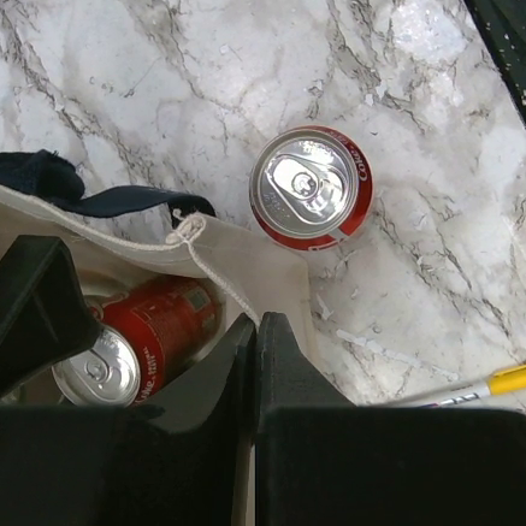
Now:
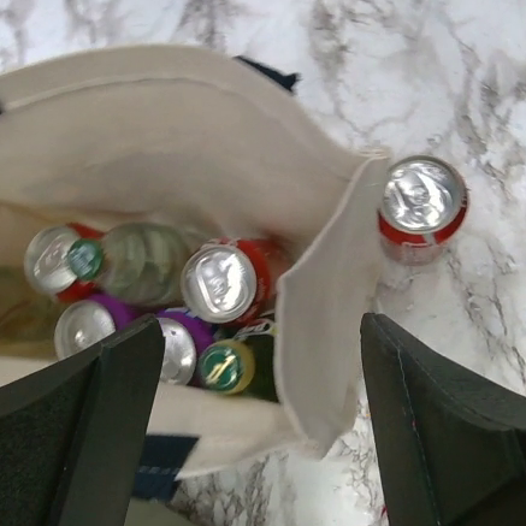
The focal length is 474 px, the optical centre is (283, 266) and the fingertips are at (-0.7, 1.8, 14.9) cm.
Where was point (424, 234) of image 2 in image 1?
[329, 231]
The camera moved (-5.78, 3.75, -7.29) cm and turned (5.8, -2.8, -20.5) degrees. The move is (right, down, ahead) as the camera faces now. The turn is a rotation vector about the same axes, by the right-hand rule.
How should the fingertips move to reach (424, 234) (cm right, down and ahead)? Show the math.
Same point in image 1: (329, 231)
Lens distortion: small
Corrected for the turn = (329, 231) rotated by (-5.8, 2.8, 20.5) degrees = (353, 301)
Shift in x = 353 - 424 = -71 px
Pixels from centre = 353 - 283 = 70 px
Depth = (focal length × move right - pixels from centre × move ahead) / shift = (474 × (-5.78) - 70 × (-7.29)) / (-71) = (-2739.72 - (-510.3)) / (-71) = -2229.42 / (-71) = 31.4 cm
Right of the camera = (x - centre x) × depth / focal length = (424 - 283) × 31.4 / 474 = 9.3 cm
Down from the camera = (y - centre y) × depth / focal length = (234 - 266) × 31.4 / 474 = -2.1 cm
From the fingertips = (right, down, depth) - fingertips = (9.3, -2.1, 31.4) - (-0.7, 1.8, 14.9) = (10.0, -3.9, 16.5) cm
Would the fingertips close on that exact spot? no
